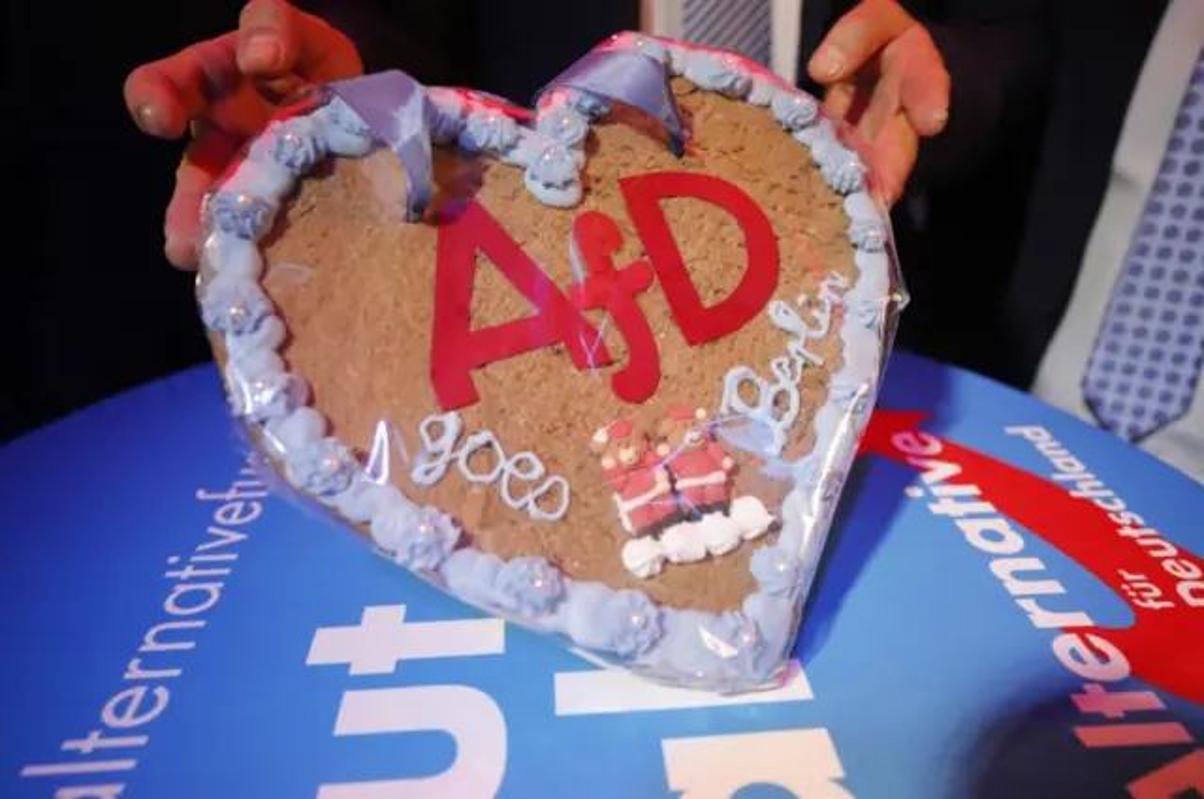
Question: What is the real-world size of the red icing lettering @ [593, 290] at its longest? Measure in centimeters. Answer in JSON.
Answer: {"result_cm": 13.7}

Question: What is the real-world size of the icing santa figure @ [634, 478] at its longest? Measure in centimeters. Answer in JSON.
Answer: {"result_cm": 4.4}

Question: What distance separates the clear plastic wrap from the camera? Measure in centimeters. Answer in JSON.
Answer: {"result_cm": 51.7}

Question: Planning a pinch grasp on the blue icing border: how wide is it? Measure in centimeters. Answer in JSON.
Answer: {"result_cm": 25.6}

Question: the blue ribbon loop @ [397, 126] how wide
Measure in centimeters. Answer in JSON.
Answer: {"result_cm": 2.1}

